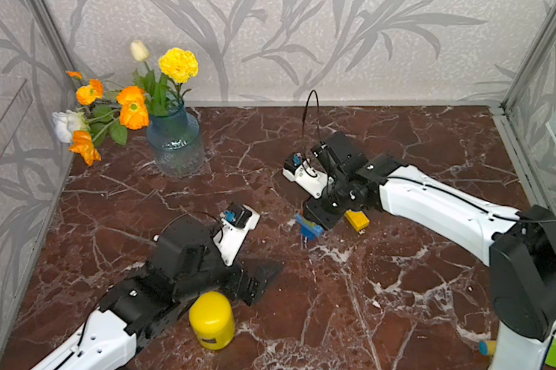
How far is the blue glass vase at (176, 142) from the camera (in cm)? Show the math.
Actual span ≈ 11.1 cm
Edges: (151, 149), (200, 136)
Span in the image = √((200 - 151)² + (149 - 136)²) = 51 px
Focal length ≈ 440 px
Depth = focal length × actual span / span in the image = 440 × 11.1 / 51 = 95.8 cm
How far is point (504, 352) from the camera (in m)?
0.59
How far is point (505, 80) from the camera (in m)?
1.22
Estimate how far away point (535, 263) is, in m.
0.53
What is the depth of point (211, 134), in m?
1.17
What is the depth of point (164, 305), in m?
0.58
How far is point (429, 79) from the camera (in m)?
1.22
